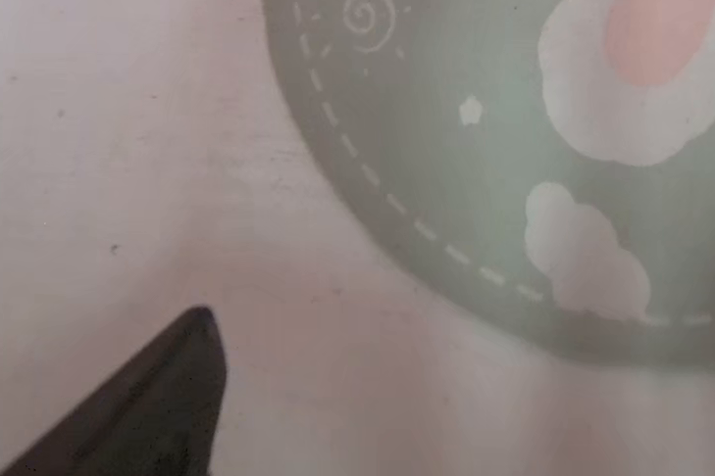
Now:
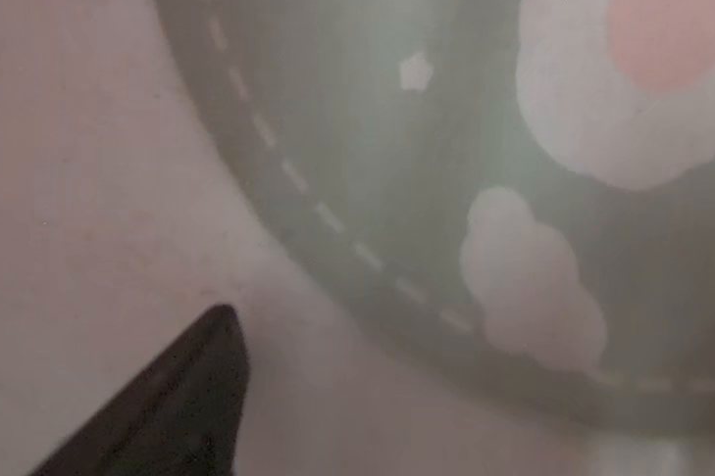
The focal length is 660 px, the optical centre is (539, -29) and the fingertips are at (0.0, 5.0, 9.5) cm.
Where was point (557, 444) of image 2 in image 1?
[622, 383]
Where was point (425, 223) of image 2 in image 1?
[494, 221]
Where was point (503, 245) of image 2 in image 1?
[556, 227]
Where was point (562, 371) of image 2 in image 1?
[619, 320]
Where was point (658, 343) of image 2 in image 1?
[692, 284]
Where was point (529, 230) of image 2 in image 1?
[573, 211]
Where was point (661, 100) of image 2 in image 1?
[657, 93]
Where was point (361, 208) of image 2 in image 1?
[446, 218]
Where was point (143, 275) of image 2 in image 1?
[273, 291]
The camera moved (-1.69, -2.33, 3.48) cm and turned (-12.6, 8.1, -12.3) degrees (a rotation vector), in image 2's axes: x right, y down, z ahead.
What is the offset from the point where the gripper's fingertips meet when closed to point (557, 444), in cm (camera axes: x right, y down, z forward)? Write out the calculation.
In image 1: (622, 383)
Lens distortion: small
With the camera's turn undone = (622, 383) rotated by (12.6, -8.1, 12.3) degrees = (459, 202)
Disparity in y = 202 - 444 = -242 px
Pixels from centre = 202 - (-29) = 231 px
Depth = (focal length * move down - pixels from centre * move ahead) / disparity = (660 * (-2.33) - 231 * 3.48) / (-242) = (-1537.8 - 803.88) / (-242) = -2341.68 / (-242) = 9.7 cm
Right of the camera ~ 0.3 cm
Down from the camera ~ 6.5 cm
Offset = (right, down, depth) - fingertips = (0.3, 6.5, 9.7) - (0.0, 5.0, 9.5) = (0.3, 1.5, 0.2) cm
Between the fingers? maybe
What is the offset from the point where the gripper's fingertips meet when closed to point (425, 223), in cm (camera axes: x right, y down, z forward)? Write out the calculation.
In image 1: (494, 221)
Lens distortion: small
With the camera's turn undone = (494, 221) rotated by (12.6, -8.1, 12.3) degrees = (368, 46)
Disparity in y = 46 - 223 = -177 px
Pixels from centre = 46 - (-29) = 75 px
Depth = (focal length * move down - pixels from centre * move ahead) / disparity = (660 * (-2.33) - 75 * 3.48) / (-177) = (-1537.8 - 261) / (-177) = -1798.8 / (-177) = 10.2 cm
Right of the camera ~ -1.8 cm
Down from the camera ~ 3.7 cm
Offset = (right, down, depth) - fingertips = (-1.8, 3.7, 10.2) - (0.0, 5.0, 9.5) = (-1.8, -1.3, 0.7) cm
Between the fingers? maybe
